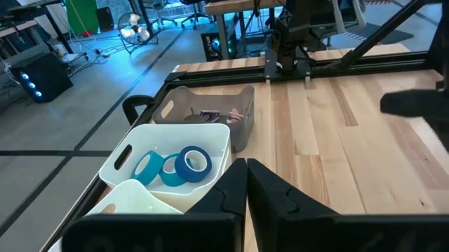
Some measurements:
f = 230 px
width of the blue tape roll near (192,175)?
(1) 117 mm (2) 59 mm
(2) 59 mm
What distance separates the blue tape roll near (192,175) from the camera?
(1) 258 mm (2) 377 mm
(2) 377 mm
